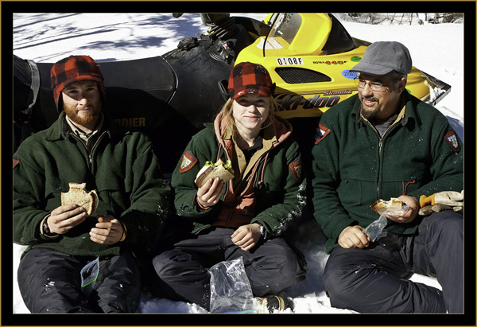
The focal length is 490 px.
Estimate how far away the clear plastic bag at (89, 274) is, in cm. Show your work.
Opposite edges: (95, 259), (88, 296)
Physical size ~ 20.8 cm
Size in the image = sqrt((95 - 88)**2 + (296 - 259)**2) = 38 px
Distance = focal length * physical size / size in the image = 490 * 20.8 / 38 = 268.2 cm
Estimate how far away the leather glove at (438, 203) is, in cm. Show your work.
Opposite edges: (419, 204), (463, 201)
Physical size ~ 26.1 cm
Size in the image = sqrt((463 - 419)**2 + (204 - 201)**2) = 44 px
Distance = focal length * physical size / size in the image = 490 * 26.1 / 44 = 290.7 cm
